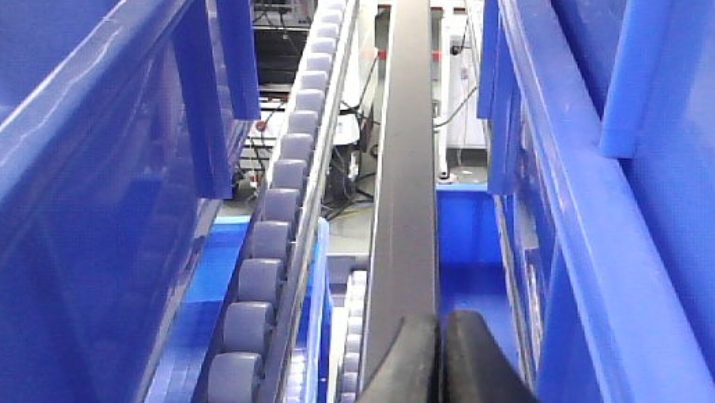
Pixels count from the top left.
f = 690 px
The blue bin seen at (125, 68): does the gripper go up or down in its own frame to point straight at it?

Go up.

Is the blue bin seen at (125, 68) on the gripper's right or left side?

Left, that's it.

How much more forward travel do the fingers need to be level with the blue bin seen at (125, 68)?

About 14.0 centimeters.

